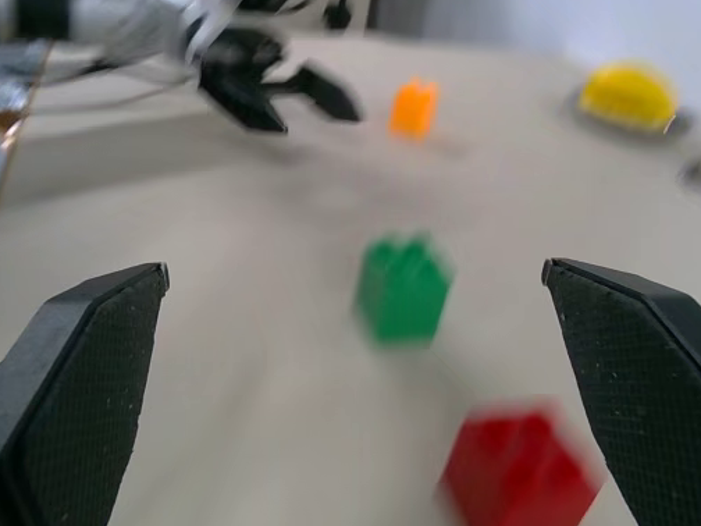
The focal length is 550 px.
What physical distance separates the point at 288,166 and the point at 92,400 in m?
0.34

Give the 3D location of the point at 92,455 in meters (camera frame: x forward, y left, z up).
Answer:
(0.069, 0.033, -0.024)

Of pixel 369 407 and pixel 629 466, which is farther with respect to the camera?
pixel 369 407

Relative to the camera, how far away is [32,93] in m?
0.44

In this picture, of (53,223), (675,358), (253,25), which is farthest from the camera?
(253,25)

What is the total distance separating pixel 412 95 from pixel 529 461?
0.38 meters

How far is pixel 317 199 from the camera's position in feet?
1.20

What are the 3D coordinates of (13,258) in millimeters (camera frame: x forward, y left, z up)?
(268, 168, 2)

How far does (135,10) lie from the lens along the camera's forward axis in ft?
1.19

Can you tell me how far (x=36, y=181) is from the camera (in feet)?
1.09

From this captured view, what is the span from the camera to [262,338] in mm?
248

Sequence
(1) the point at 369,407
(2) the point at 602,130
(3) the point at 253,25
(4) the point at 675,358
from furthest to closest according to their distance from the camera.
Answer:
(2) the point at 602,130
(3) the point at 253,25
(1) the point at 369,407
(4) the point at 675,358

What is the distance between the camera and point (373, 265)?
256mm

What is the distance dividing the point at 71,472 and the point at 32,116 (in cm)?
42.3

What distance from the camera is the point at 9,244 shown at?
0.28 meters

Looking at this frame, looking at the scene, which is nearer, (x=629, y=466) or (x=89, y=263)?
(x=629, y=466)

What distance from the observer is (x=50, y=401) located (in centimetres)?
6.0

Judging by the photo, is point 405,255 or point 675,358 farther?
point 405,255

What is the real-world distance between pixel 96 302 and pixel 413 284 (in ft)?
0.59

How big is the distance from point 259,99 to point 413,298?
202 millimetres

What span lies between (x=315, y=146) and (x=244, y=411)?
274 millimetres

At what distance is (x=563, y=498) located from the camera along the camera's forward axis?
0.16m

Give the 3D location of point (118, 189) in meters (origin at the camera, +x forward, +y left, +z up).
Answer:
(0.339, 0.146, 0.046)
